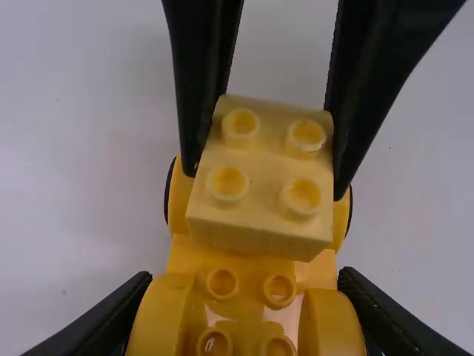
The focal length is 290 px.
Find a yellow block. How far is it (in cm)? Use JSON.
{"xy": [261, 199], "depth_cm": 7.4}
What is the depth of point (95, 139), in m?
0.127
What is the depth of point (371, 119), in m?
0.064
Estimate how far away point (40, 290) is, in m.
0.096
